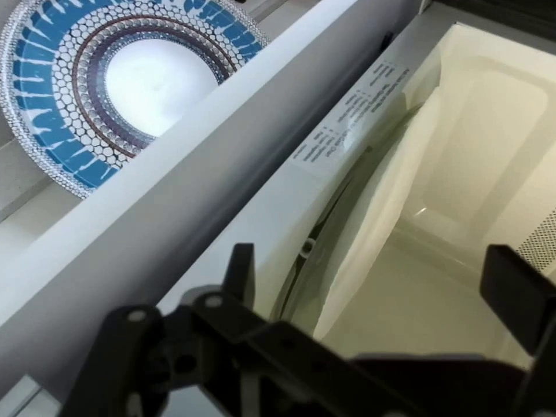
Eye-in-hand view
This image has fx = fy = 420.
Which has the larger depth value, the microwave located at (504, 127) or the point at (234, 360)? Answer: the microwave located at (504, 127)
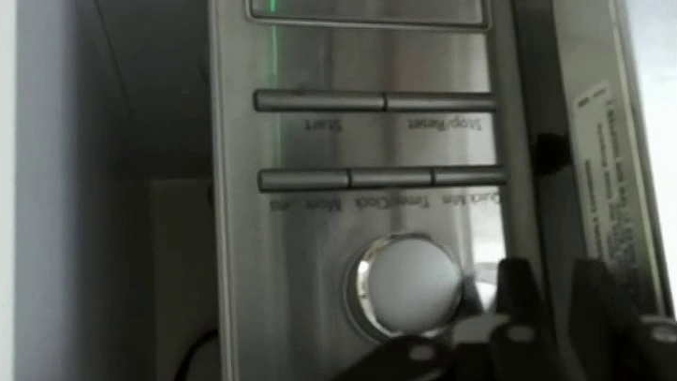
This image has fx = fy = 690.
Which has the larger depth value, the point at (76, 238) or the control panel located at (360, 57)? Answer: the point at (76, 238)
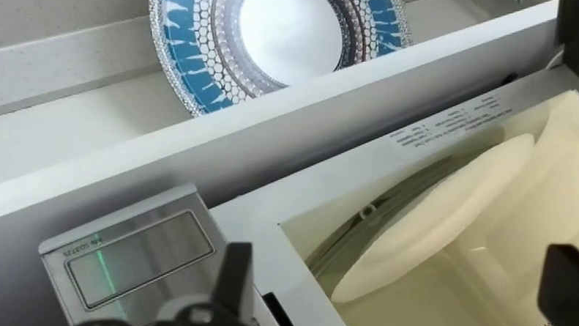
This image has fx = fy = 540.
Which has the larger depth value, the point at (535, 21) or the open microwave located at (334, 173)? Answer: the point at (535, 21)
